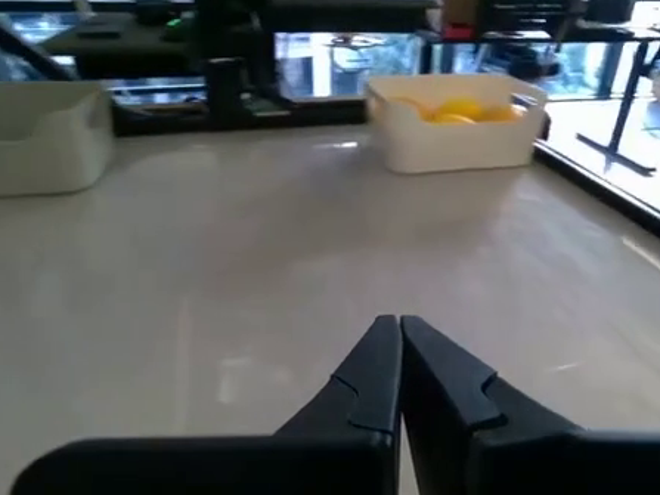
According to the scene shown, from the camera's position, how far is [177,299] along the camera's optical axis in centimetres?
34.3

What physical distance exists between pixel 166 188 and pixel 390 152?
243 mm

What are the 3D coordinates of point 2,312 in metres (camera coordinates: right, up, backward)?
(-0.219, -0.044, -0.333)

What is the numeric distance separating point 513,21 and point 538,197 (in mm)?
2054

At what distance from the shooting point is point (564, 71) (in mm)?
3782

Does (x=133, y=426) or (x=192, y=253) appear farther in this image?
(x=192, y=253)

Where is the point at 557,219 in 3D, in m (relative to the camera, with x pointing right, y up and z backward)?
(0.217, 0.027, -0.443)

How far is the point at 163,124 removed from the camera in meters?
0.664

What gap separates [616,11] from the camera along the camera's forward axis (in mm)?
2712

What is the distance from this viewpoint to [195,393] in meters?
0.267

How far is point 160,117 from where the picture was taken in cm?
66.0

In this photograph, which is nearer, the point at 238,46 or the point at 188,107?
the point at 238,46

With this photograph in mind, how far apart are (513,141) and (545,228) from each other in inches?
5.90

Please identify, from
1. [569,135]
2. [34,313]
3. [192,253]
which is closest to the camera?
[34,313]

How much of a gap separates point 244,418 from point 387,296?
13.6 centimetres

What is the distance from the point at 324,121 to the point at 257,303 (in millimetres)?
434

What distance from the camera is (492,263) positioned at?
14.88 inches

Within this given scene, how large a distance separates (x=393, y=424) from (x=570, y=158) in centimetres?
56.3

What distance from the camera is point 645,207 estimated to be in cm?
42.7

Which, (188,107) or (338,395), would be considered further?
(188,107)

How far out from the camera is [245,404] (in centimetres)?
26.1

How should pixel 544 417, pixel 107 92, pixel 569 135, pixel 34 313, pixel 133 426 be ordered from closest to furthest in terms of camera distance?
pixel 544 417
pixel 133 426
pixel 34 313
pixel 107 92
pixel 569 135

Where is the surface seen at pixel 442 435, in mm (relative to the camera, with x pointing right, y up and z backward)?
(17, -28, -71)
